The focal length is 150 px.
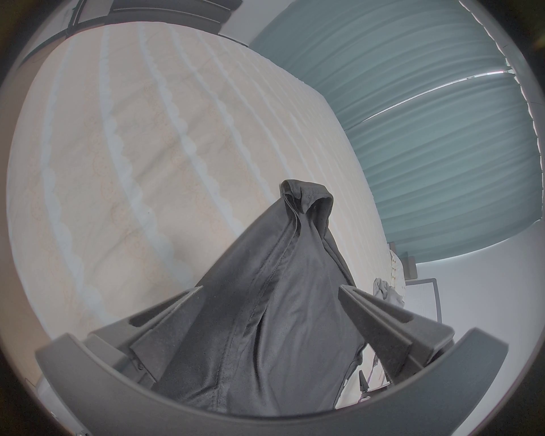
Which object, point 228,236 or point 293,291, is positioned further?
point 293,291

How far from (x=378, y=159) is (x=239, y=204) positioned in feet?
4.98

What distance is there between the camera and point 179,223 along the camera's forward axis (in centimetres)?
12.3

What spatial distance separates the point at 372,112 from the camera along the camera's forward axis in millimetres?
967

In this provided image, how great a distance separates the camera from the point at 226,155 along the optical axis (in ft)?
0.58

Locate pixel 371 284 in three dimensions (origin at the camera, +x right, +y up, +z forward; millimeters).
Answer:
(402, -270, 493)

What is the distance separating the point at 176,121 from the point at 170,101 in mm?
37

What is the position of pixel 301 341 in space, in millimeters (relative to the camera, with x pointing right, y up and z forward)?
(44, -185, 178)

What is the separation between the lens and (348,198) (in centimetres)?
48.8

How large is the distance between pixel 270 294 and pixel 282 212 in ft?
0.36

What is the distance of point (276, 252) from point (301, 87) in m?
0.81

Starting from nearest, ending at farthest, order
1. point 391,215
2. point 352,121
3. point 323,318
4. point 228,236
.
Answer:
point 228,236
point 323,318
point 352,121
point 391,215

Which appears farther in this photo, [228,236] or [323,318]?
[323,318]

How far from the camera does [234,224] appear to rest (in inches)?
6.46

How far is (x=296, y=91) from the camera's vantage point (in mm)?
476

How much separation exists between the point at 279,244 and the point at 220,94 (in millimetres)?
260

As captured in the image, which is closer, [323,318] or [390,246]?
[323,318]

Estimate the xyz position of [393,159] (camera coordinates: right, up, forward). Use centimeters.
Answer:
(111.4, 53.5, 105.6)

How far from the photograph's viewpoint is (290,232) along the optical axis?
0.692 ft

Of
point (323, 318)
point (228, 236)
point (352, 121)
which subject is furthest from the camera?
point (352, 121)

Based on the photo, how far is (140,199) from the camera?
102mm

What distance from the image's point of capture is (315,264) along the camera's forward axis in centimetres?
23.8

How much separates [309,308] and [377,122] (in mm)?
1543
